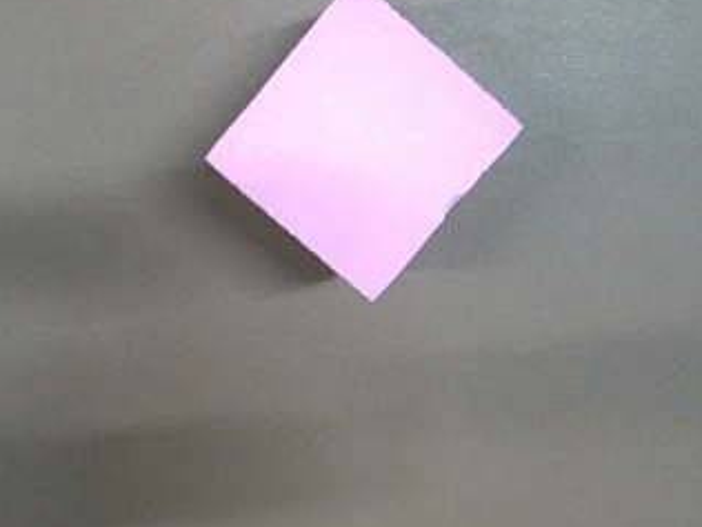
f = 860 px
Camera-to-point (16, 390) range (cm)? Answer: 28.5cm
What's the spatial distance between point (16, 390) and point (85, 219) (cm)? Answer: 6.4cm
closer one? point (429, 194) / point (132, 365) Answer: point (429, 194)
